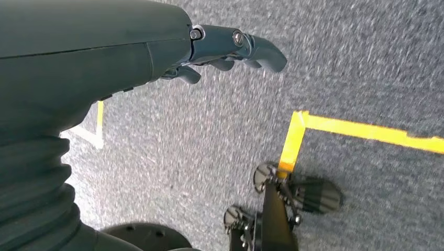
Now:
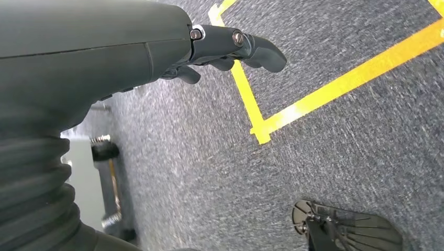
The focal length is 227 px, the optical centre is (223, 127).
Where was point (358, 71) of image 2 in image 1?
hidden
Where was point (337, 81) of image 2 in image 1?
hidden
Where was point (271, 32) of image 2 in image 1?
out of view
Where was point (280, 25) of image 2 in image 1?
out of view
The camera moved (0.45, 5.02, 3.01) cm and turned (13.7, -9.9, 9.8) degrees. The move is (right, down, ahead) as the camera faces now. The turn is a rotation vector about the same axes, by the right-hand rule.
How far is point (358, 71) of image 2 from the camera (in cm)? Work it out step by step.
Match in image 1: hidden, so can't triangulate
Estimated depth ≈ 67.1 cm
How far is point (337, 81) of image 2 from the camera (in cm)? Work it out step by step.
Match in image 1: hidden, so can't triangulate
Estimated depth ≈ 70.8 cm
